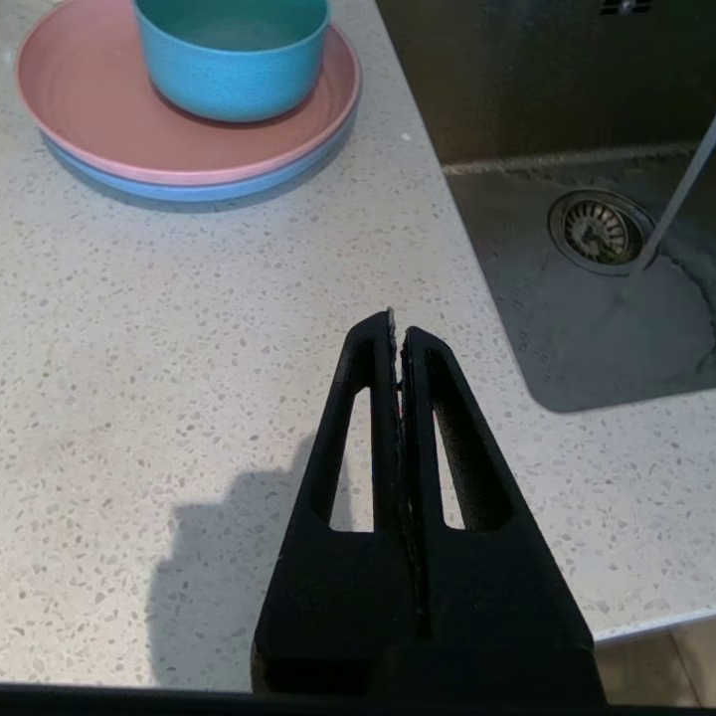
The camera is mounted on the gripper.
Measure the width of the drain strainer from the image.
9.6 cm
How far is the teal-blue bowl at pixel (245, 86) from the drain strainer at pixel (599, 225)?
44.8 cm
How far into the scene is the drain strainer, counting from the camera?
65.7 cm
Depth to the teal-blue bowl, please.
33.8 cm
